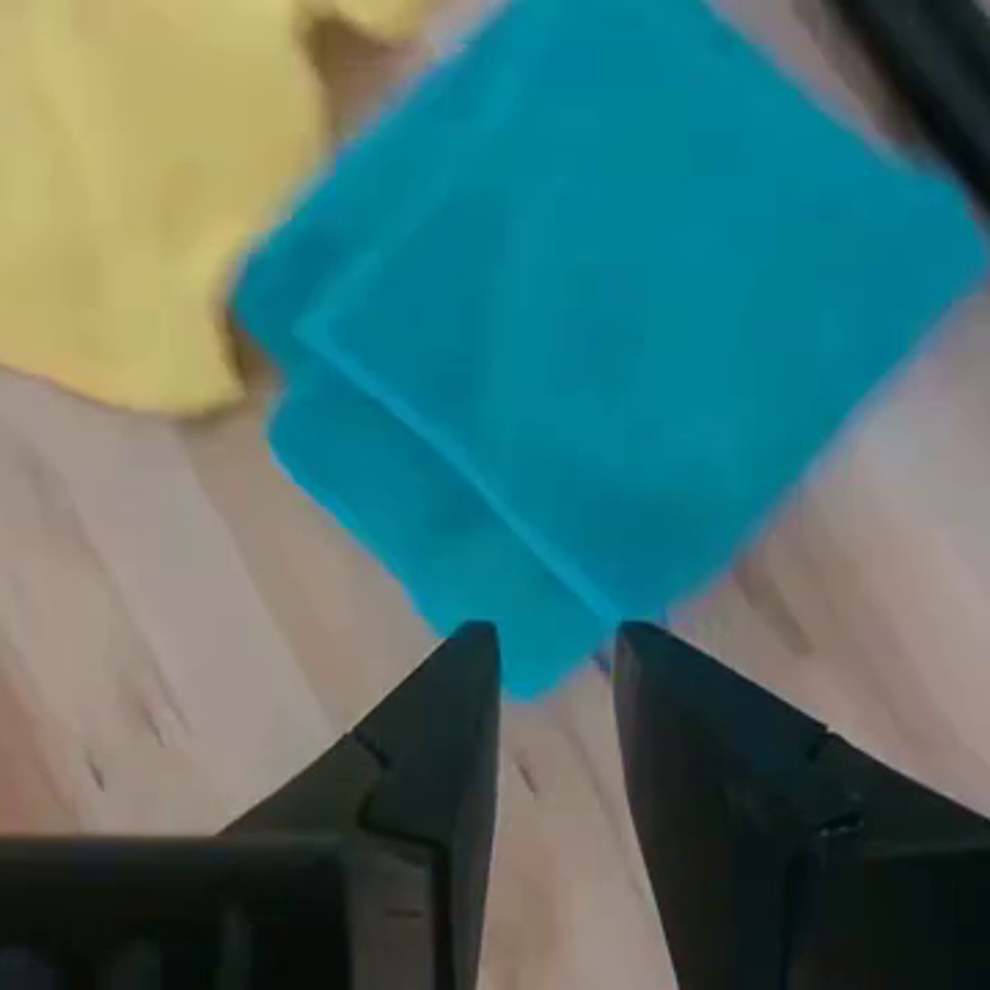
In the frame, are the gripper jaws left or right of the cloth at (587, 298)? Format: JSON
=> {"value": "left"}
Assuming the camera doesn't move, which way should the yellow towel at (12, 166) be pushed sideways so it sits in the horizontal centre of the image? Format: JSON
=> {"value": "right"}
